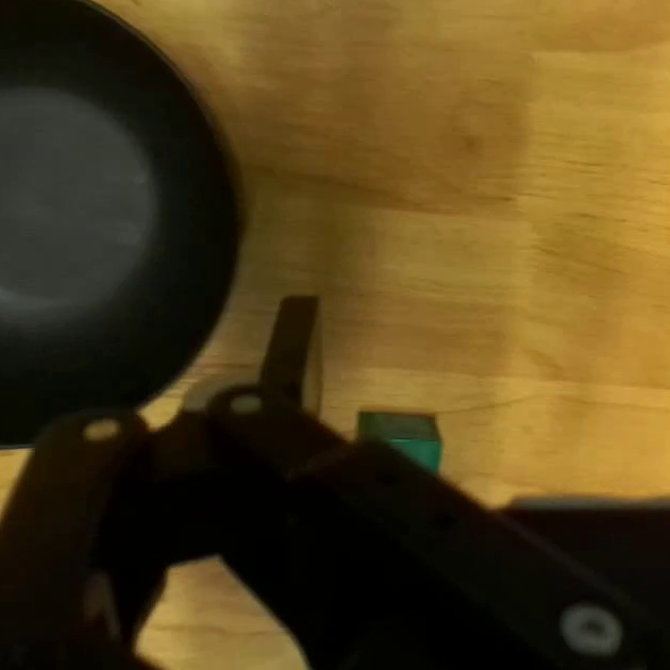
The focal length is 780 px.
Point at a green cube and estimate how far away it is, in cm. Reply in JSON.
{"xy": [408, 429], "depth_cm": 36.1}
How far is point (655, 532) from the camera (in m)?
0.091
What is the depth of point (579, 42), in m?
0.340
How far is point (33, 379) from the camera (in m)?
0.320
